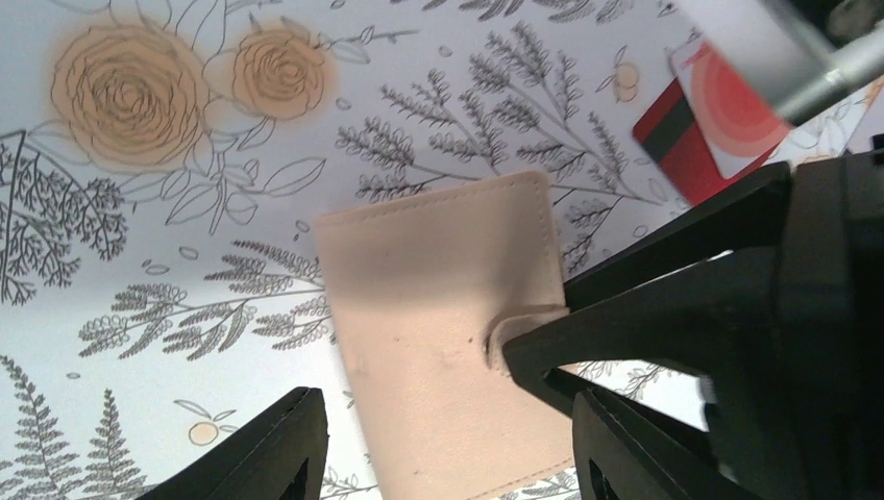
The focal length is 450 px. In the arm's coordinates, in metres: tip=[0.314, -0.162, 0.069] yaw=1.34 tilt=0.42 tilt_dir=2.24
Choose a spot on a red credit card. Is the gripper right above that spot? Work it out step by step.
Red credit card: pixel (667, 134)
Going straight down, the gripper lands at: (413, 344)
Gap right in the picture ≈ 0.101 m
Gap up in the picture ≈ 0.067 m
Picture right, in the arm's axes = (cos(yaw), sin(yaw)) = (cos(1.34), sin(1.34)) = (0.229, 0.973)
Picture up, in the arm's axes = (-sin(yaw), cos(yaw)) = (-0.973, 0.229)
Move = gap right × picture right + gap up × picture up = 0.101 × (0.229, 0.973) + 0.067 × (-0.973, 0.229) = (-0.042, 0.114) m
Goal = tip + move = (0.314, -0.162) + (-0.042, 0.114) = (0.272, -0.048) m
Distance to move = √((-0.042)² + 0.114²) = 0.121 m
Lined up (within 0.02 m)? 0.121 ≥ 0.02, so no
